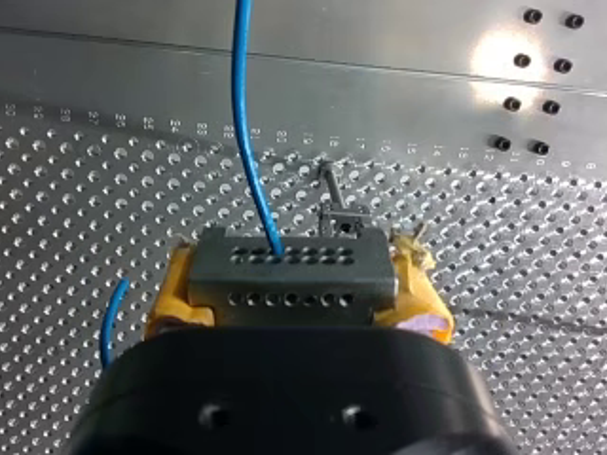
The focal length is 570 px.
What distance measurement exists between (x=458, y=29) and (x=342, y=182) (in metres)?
0.137

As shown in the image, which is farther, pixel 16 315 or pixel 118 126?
pixel 16 315

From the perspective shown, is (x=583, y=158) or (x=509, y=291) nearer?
(x=583, y=158)

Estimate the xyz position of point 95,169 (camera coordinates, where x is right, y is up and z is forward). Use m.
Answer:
(-0.160, 0.044, 0.434)

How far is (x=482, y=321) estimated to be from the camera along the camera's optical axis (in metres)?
0.495

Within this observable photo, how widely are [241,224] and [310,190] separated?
0.062 meters

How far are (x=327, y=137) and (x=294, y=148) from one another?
26 millimetres

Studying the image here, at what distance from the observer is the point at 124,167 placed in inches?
17.08

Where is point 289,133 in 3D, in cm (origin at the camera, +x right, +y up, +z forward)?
(-1.1, 7.1, 43.0)

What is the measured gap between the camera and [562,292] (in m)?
0.488

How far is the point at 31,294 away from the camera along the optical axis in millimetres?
470

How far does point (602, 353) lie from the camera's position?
0.514 m

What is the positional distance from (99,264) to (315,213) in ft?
0.598

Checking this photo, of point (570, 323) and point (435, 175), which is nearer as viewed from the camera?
point (435, 175)

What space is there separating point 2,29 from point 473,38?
33.1 cm

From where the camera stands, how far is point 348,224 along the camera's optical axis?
32.9cm

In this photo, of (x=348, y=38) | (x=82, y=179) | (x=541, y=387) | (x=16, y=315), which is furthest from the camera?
(x=541, y=387)

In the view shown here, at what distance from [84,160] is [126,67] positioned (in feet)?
0.258

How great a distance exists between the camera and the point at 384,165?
1.449 feet

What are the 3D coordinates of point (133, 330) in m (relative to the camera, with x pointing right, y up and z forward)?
(-0.147, -0.089, 0.486)

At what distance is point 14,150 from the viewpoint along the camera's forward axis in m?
0.427

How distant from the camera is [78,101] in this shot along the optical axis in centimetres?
41.5

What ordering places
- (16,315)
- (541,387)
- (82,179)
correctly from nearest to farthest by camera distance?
(82,179)
(16,315)
(541,387)
